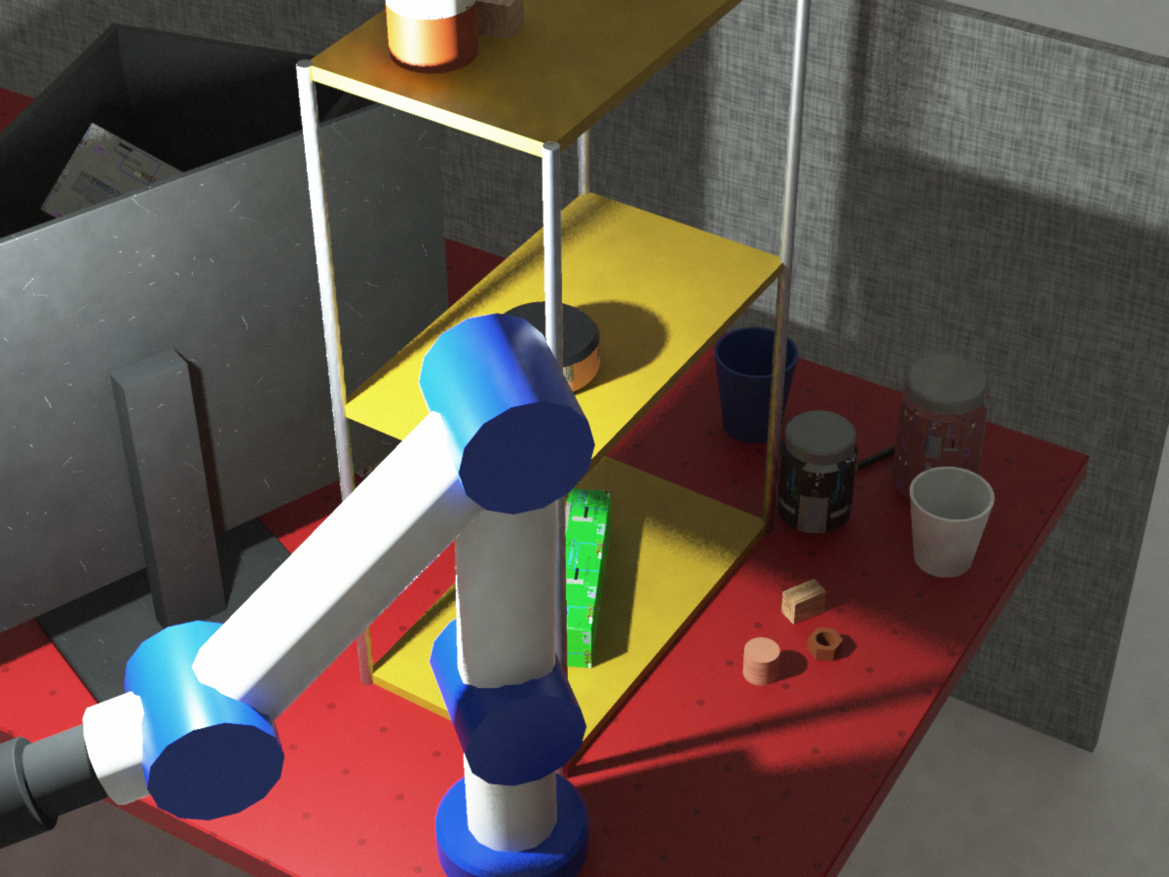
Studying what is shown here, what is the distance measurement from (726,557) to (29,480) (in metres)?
0.609

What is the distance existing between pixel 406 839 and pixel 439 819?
0.149ft

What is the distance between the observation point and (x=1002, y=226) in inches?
87.53

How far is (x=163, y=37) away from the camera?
2177mm

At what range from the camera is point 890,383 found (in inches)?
95.53

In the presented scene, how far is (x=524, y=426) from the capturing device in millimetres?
1301

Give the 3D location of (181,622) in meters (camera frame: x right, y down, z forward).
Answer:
(-0.346, 0.158, 1.793)

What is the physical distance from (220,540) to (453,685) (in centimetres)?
46.5

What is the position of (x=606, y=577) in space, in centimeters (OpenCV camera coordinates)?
(1.9, 12.3, 184.7)

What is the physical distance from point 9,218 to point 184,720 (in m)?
0.875

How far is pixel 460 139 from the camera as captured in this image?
2.565 m

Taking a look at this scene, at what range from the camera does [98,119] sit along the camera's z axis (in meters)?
2.189

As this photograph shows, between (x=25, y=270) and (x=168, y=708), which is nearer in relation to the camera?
(x=168, y=708)

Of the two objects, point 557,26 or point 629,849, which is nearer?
point 557,26

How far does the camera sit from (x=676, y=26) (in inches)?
56.16

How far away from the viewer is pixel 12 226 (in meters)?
2.064

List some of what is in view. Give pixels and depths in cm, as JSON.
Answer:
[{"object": "box", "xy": [585, 569], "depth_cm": 178.8}, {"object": "cylinder", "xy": [761, 661], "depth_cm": 174.3}]

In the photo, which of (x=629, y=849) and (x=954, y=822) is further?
(x=954, y=822)
